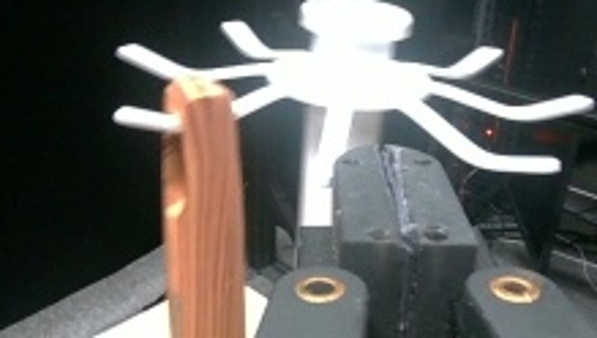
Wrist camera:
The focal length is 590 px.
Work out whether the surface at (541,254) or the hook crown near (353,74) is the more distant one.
surface at (541,254)

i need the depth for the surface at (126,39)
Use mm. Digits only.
1354

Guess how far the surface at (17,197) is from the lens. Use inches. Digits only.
50.6

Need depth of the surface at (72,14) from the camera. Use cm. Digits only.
123.5

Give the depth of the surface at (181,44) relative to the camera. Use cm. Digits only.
147.2

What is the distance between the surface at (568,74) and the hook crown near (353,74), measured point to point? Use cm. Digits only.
155.2

